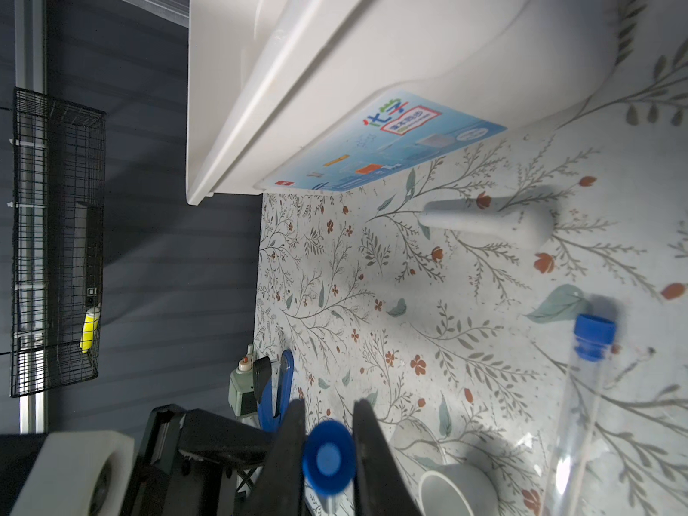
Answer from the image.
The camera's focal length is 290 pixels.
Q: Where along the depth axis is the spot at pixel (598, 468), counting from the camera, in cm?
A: 16.1cm
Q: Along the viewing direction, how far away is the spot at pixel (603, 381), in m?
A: 0.159m
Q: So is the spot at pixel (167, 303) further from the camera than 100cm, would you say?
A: nope
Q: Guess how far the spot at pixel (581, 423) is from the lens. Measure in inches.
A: 6.5in
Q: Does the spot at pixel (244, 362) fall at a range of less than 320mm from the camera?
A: nope
